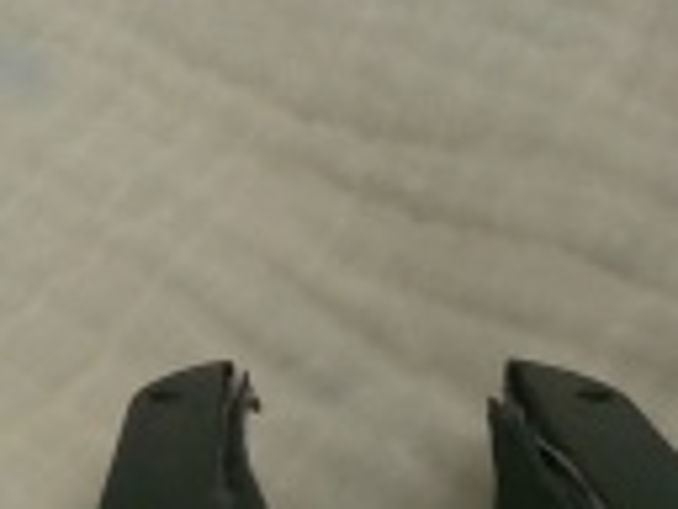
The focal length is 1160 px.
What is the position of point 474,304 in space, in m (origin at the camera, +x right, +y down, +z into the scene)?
(0.013, 0.005, 0.112)

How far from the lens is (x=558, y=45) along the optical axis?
0.466 ft

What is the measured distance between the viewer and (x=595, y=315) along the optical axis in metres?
0.11

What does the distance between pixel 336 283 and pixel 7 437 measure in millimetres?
36

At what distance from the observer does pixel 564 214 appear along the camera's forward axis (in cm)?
11.4

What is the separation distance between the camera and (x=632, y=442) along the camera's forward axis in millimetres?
85

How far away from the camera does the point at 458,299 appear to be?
0.11 meters

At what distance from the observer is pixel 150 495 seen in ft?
0.26

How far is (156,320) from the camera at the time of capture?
0.386ft

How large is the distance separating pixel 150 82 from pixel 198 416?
0.07 meters

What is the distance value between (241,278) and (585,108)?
1.77 inches

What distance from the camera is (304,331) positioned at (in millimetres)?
114

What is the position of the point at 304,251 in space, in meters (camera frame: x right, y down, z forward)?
(-0.004, 0.000, 0.123)

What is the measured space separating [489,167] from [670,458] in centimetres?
4.6

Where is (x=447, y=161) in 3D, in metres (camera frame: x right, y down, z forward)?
(0.011, -0.009, 0.124)

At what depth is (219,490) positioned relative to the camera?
0.263 feet

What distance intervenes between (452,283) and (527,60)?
4.0cm
